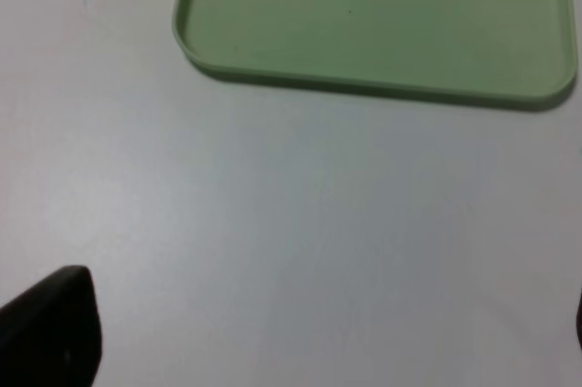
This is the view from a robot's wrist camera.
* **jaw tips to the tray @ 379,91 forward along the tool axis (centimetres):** 26.2
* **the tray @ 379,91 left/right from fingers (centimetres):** 3.9 right
